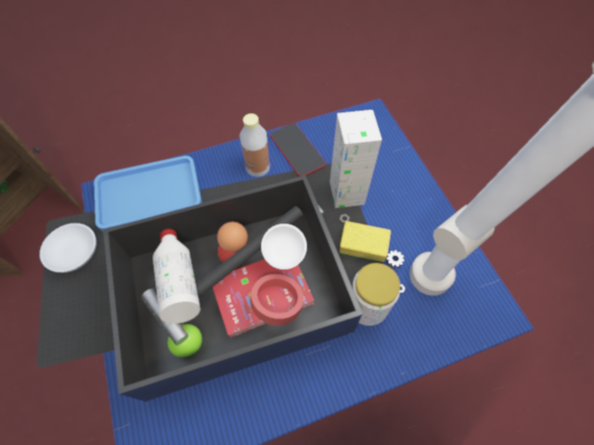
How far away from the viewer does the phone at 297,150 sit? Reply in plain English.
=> The camera is 98.0 centimetres from the phone at 297,150.
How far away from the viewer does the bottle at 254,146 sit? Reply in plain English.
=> The camera is 85.9 centimetres from the bottle at 254,146.
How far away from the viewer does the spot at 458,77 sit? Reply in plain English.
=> The camera is 234.0 centimetres from the spot at 458,77.
